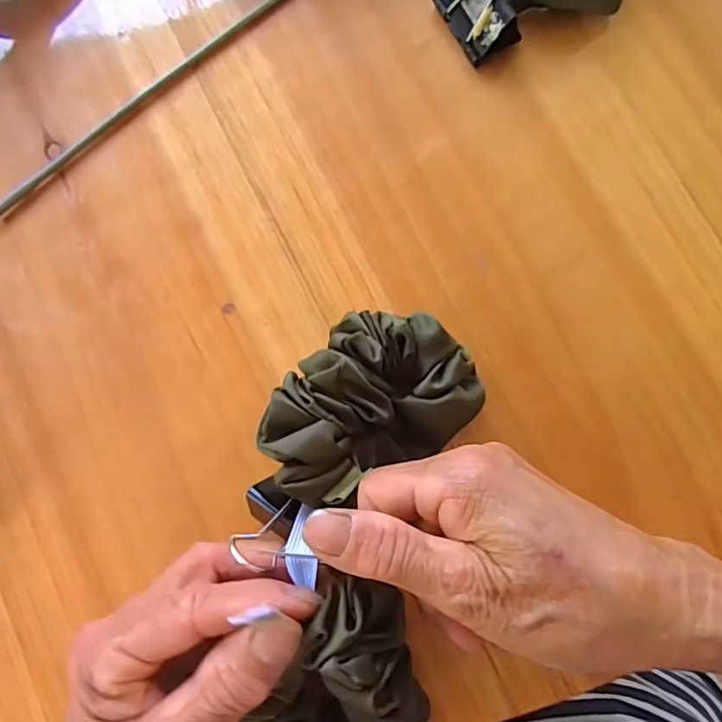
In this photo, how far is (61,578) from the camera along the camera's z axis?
0.240 m

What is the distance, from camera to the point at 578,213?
0.276m

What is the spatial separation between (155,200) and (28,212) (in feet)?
0.208

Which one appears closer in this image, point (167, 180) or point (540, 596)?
point (540, 596)

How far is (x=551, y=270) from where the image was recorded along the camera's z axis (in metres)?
0.269

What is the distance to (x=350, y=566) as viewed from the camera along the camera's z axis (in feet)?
0.573

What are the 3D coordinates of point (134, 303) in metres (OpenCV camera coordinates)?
(-0.108, -0.027, 0.269)

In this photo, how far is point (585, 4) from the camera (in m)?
0.285

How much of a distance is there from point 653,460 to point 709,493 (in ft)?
0.088

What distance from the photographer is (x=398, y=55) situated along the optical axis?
29.6 centimetres

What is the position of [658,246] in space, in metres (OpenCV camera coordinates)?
(0.137, -0.052, 0.273)

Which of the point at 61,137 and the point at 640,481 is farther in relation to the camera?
the point at 61,137

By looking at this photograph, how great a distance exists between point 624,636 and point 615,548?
24 millimetres

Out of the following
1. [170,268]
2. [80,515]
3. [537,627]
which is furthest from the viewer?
[170,268]

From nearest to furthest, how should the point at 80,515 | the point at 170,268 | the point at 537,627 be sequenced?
the point at 537,627
the point at 80,515
the point at 170,268

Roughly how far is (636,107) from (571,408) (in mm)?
152

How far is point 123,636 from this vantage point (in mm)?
172

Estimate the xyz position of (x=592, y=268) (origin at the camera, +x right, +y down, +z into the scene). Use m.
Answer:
(0.106, -0.042, 0.271)

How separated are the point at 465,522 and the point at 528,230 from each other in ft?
0.507

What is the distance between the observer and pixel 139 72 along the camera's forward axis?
0.293 m

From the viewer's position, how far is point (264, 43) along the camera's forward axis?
0.979 ft

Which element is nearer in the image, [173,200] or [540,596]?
[540,596]

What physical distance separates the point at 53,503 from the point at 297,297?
14.6cm
